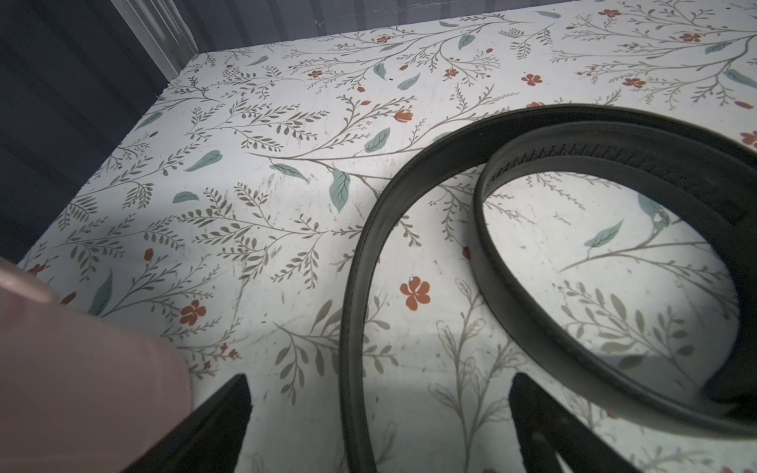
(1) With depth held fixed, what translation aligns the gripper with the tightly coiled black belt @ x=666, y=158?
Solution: right: 6.1 in, up: 2.3 in
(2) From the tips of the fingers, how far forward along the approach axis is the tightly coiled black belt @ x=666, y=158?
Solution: 3.3 in
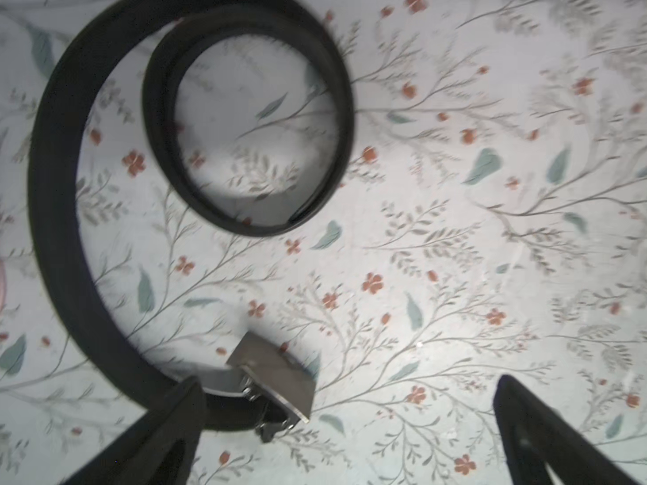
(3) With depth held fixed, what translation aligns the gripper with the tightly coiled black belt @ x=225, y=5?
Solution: left: 3.1 in, up: 4.6 in
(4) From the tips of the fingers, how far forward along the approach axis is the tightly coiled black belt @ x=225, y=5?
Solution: 6.6 in
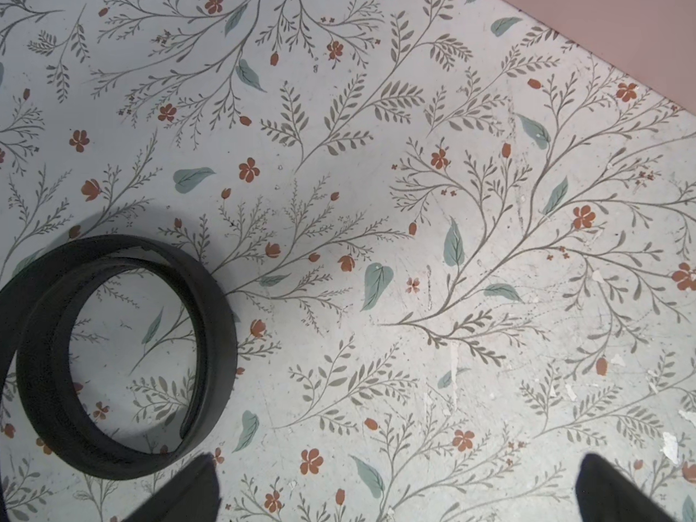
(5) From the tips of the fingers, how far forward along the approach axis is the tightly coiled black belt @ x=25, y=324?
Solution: 5.4 in
